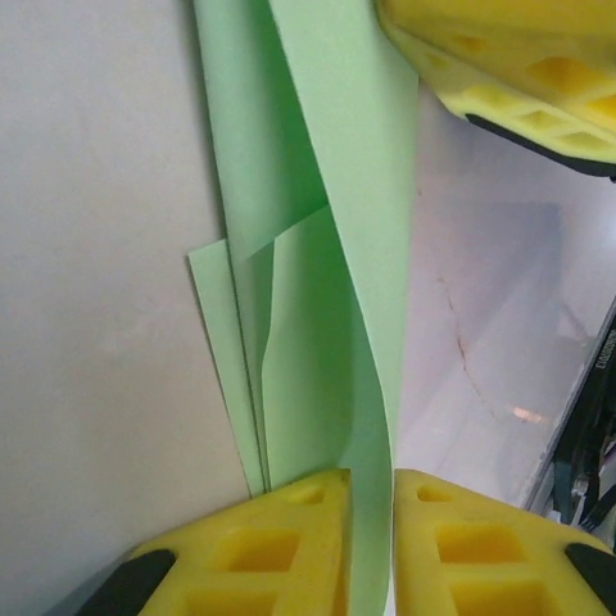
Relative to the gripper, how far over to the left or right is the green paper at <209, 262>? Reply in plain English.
For the fingers to line up with the green paper at <209, 262>, the hand should shift 0.022 m to the left.
